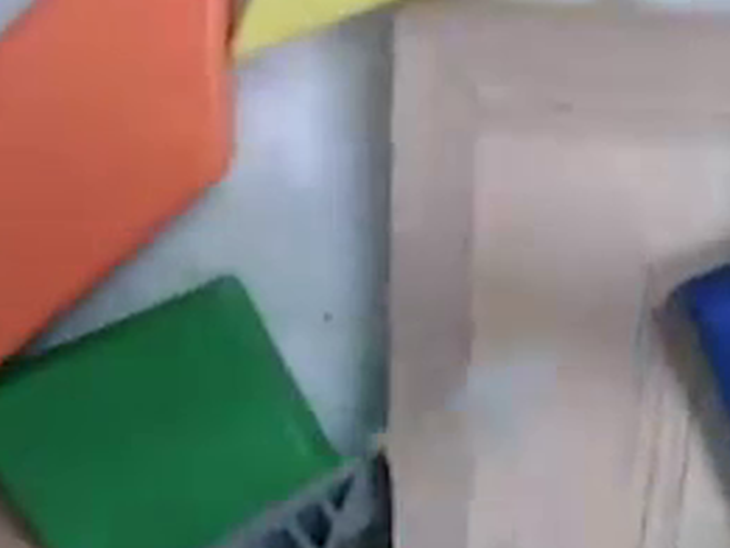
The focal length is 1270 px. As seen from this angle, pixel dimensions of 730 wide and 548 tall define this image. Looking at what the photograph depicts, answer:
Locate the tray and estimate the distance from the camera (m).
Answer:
(426, 443), 0.151 m

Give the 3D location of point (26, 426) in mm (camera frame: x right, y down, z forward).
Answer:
(-39, 18, 150)

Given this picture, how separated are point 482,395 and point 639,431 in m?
0.020

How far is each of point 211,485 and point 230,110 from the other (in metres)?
0.045

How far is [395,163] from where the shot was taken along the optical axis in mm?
136

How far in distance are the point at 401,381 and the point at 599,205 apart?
0.102ft

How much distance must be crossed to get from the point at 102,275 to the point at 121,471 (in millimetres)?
24

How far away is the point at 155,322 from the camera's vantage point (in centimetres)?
14.3

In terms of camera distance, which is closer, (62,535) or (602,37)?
(602,37)

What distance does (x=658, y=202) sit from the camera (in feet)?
0.451

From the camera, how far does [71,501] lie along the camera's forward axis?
0.153 meters

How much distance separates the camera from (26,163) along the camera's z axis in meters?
0.137

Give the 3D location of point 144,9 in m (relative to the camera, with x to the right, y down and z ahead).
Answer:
(-0.022, -0.026, 0.128)

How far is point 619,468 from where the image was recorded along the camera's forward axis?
15.5 centimetres

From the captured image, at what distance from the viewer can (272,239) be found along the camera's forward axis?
0.145 metres

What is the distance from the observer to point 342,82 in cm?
13.6
